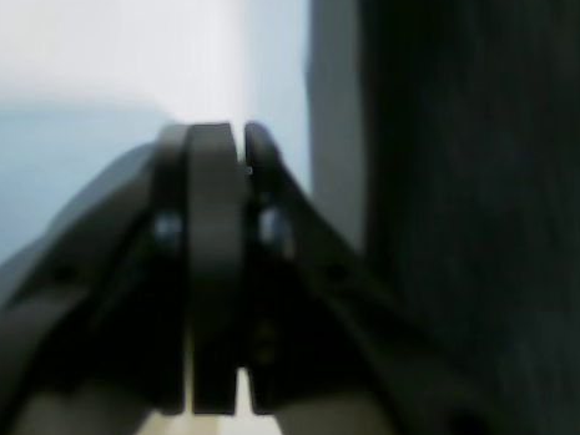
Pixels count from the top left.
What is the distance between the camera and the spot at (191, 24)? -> 0.117 m.
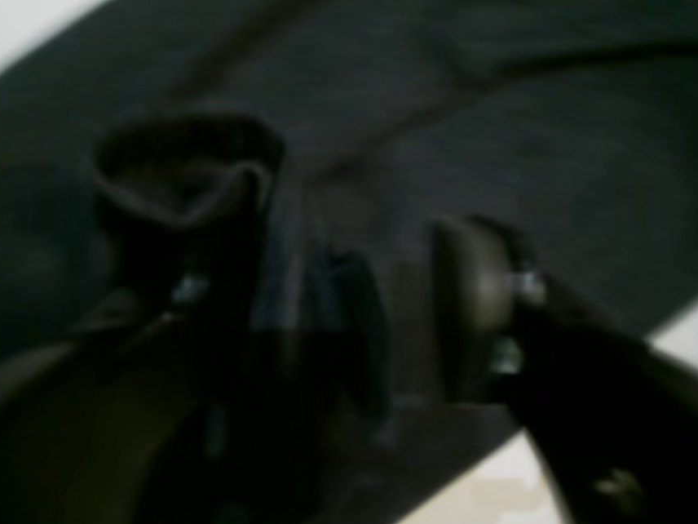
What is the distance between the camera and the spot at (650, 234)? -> 0.172 m.
